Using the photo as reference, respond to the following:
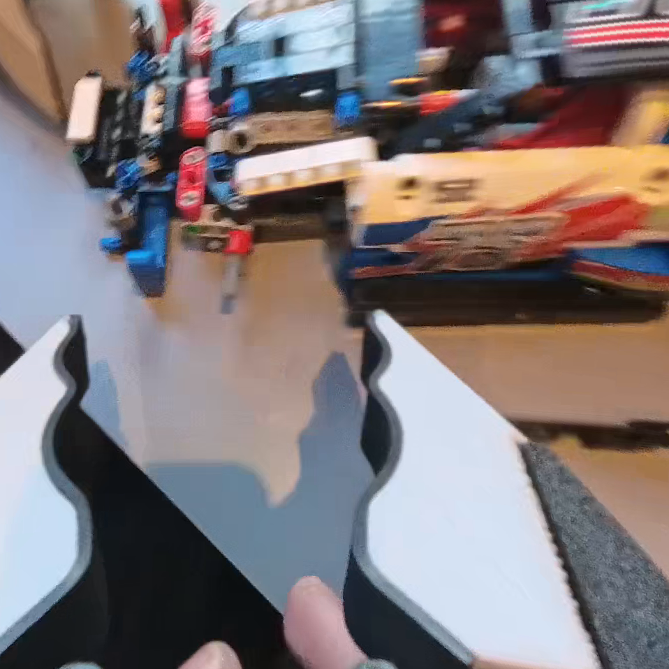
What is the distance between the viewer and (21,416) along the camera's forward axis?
8.8 cm

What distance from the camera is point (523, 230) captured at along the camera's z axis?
172 mm

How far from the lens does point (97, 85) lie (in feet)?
0.65

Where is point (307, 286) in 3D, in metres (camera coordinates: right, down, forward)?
(-0.013, -0.016, 0.201)

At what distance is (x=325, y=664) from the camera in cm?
11.1

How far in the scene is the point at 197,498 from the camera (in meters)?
0.17

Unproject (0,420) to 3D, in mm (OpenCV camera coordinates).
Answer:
(-58, 15, 86)

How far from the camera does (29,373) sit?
0.10m

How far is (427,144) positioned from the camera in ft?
0.55

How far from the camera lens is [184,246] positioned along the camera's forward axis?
0.20 meters

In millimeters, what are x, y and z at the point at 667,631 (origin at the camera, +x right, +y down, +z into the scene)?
(37, 35, 71)

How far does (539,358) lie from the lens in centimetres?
19.8
